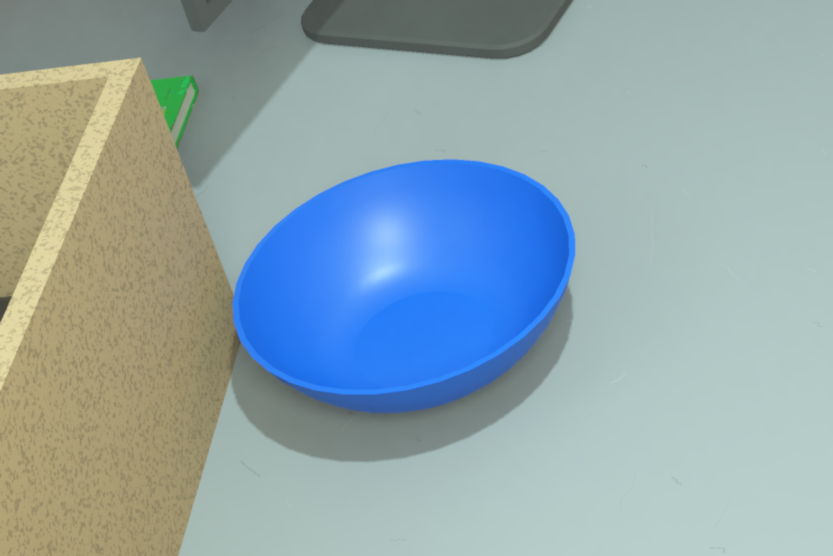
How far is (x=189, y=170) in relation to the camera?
3.474ft

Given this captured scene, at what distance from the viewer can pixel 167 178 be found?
2.792 feet

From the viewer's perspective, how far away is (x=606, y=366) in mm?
856

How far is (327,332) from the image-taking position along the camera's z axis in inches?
35.71

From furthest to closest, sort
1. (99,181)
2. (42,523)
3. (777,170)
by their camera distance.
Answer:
(777,170), (99,181), (42,523)

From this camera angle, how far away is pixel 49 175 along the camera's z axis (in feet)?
2.860

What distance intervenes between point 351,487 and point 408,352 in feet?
0.282

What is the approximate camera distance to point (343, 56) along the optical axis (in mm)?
1115

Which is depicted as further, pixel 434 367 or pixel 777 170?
pixel 777 170

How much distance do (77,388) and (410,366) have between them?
0.648ft

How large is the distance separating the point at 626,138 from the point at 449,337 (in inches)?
6.83

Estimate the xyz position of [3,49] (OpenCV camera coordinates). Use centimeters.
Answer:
(-28.0, -15.5, 121.9)

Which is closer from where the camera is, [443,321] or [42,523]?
[42,523]

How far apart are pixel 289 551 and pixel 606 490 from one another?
0.145m

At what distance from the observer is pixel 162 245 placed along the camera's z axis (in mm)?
839

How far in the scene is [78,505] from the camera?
2.394ft

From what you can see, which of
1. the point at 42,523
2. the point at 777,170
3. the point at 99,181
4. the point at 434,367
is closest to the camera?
the point at 42,523

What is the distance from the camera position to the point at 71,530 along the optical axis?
0.722 m

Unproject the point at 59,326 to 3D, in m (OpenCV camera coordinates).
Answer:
(-0.144, 0.019, 0.726)

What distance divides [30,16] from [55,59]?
0.070 meters

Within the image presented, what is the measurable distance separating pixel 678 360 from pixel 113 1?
558mm

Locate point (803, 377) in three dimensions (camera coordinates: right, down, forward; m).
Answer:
(0.176, 0.045, 0.821)
